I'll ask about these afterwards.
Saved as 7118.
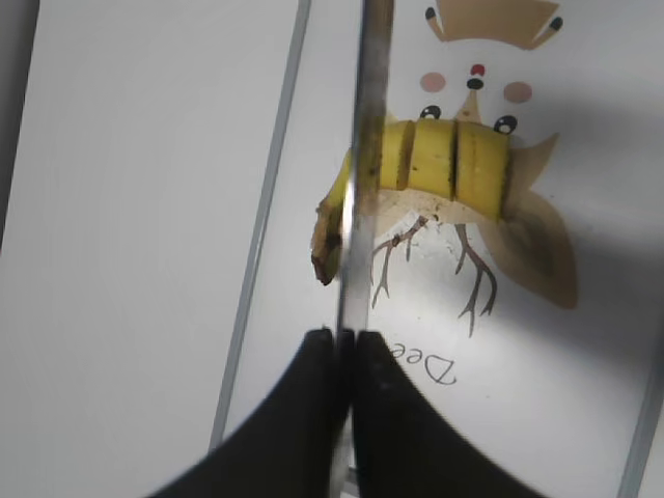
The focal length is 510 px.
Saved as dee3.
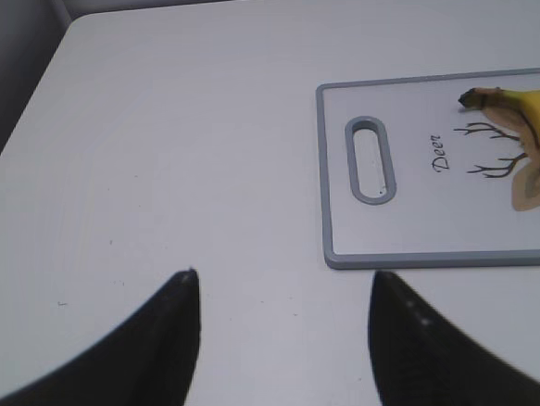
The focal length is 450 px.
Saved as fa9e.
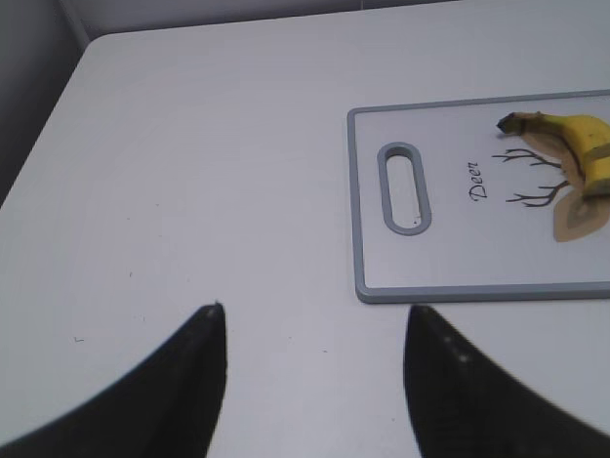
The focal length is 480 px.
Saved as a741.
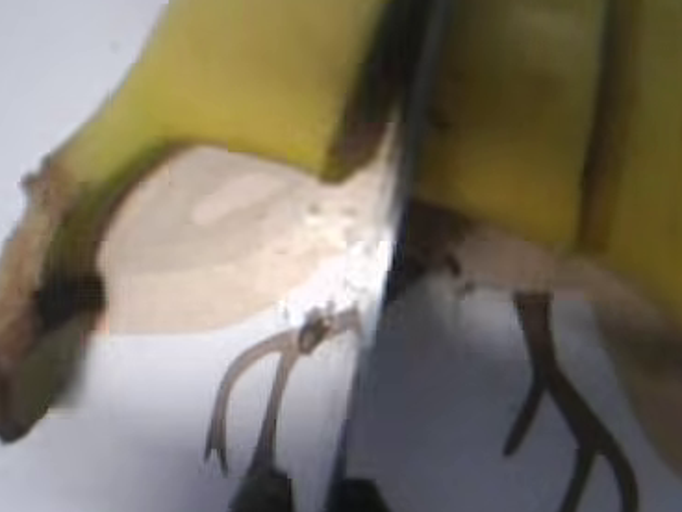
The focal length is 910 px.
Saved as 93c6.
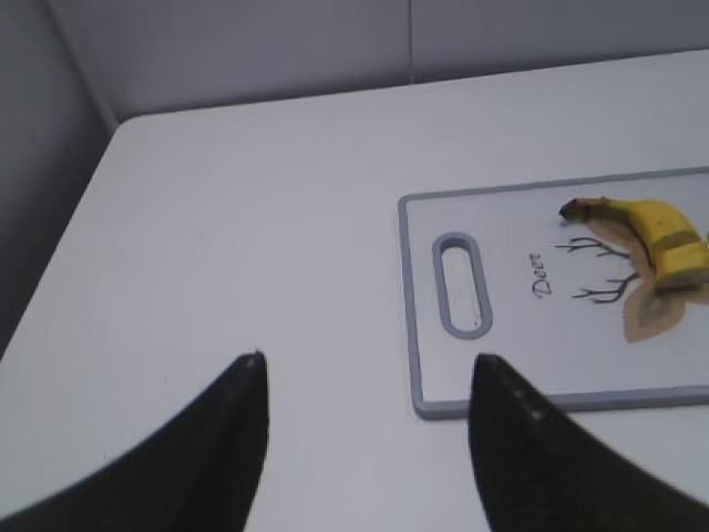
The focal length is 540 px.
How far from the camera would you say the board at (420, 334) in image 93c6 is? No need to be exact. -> Approx. 422 mm.
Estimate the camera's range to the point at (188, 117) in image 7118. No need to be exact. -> Approx. 334 mm.
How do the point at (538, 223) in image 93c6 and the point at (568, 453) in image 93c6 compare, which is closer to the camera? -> The point at (568, 453) in image 93c6.
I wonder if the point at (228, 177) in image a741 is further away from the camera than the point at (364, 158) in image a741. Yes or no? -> Yes.
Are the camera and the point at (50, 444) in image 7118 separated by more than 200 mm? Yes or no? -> Yes.
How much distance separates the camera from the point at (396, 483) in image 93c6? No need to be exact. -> Approx. 354 mm.
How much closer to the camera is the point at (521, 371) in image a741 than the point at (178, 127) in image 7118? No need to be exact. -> 193 mm.
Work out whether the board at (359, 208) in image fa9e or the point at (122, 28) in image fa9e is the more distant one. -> The point at (122, 28) in image fa9e.
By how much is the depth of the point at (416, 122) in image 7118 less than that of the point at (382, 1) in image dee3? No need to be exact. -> 347 mm.
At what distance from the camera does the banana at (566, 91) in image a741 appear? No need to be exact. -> Approx. 111 mm.
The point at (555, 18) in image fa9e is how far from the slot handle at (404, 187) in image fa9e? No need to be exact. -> Approx. 336 mm.
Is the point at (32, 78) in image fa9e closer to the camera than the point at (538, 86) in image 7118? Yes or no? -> No.
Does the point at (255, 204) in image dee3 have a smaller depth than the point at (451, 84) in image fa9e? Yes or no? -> Yes.
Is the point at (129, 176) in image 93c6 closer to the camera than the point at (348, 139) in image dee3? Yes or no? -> No.
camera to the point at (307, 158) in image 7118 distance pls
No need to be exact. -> Approx. 300 mm.
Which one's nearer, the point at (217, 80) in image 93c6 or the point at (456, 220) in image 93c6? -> The point at (456, 220) in image 93c6.
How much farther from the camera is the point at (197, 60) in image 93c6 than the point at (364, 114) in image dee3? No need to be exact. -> 211 mm.
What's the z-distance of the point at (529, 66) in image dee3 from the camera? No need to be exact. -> Approx. 487 mm.
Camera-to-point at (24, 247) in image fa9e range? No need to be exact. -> Approx. 445 mm.
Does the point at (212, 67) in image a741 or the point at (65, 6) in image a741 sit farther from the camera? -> The point at (65, 6) in image a741.
